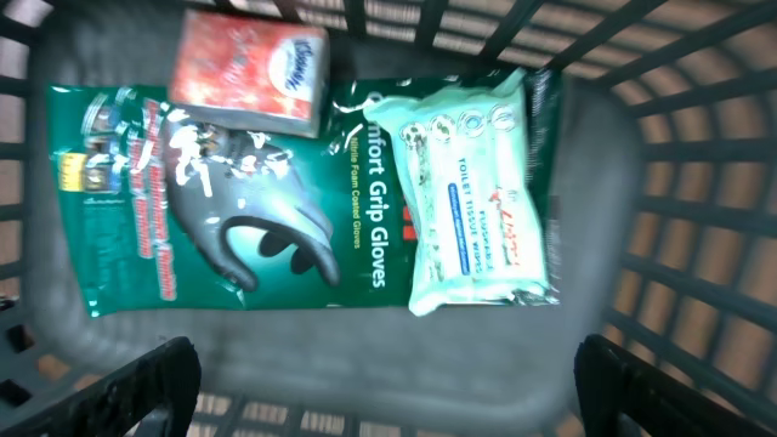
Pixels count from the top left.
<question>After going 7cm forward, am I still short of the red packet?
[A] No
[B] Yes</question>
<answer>B</answer>
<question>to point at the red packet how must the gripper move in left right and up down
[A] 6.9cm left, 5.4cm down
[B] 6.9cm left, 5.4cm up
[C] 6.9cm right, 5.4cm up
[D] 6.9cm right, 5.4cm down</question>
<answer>B</answer>
